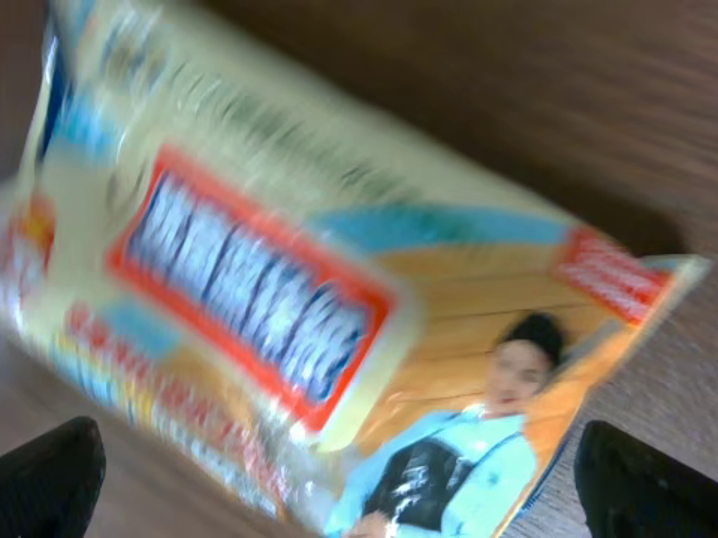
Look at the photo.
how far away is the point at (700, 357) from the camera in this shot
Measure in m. Approximately 0.145 m.
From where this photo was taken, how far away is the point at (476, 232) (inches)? 4.8 in.
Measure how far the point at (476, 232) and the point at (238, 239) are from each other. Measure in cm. Around 6.3 cm, point to point.
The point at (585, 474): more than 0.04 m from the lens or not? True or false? true
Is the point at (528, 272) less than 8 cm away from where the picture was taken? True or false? false
